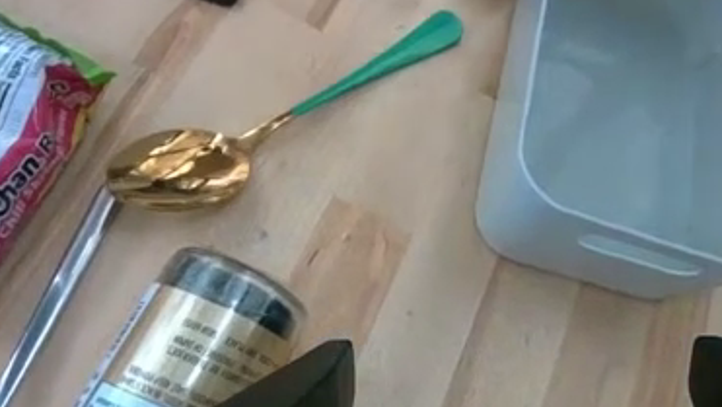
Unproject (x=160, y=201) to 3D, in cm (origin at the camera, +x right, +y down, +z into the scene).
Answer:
(-7.8, 0.0, 27.0)

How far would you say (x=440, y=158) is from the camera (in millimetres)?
326

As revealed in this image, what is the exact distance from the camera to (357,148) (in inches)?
12.65

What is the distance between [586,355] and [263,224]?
16.9 centimetres

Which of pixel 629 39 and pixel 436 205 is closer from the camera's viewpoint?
pixel 436 205

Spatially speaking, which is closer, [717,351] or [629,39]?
[717,351]

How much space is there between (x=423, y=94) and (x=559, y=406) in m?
0.17

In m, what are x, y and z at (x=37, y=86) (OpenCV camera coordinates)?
(-0.122, -0.044, 0.270)

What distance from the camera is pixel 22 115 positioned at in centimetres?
26.7

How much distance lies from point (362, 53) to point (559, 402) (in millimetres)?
205

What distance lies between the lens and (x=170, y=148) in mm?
282

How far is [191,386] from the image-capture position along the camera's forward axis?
217mm

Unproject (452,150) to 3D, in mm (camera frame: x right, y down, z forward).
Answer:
(49, -27, 329)

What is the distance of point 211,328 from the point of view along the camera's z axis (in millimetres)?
224

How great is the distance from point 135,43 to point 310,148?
3.72 inches

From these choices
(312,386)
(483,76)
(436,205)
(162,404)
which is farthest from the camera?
(483,76)

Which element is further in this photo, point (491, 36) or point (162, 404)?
point (491, 36)

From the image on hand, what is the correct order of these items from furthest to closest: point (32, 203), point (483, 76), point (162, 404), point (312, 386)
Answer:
point (483, 76) → point (32, 203) → point (162, 404) → point (312, 386)

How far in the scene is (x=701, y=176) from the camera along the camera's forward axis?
0.33 m

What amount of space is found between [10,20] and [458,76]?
0.21 m

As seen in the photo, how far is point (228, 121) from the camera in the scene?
31.7 cm

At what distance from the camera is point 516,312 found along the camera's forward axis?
0.30m

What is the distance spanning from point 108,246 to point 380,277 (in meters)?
0.12
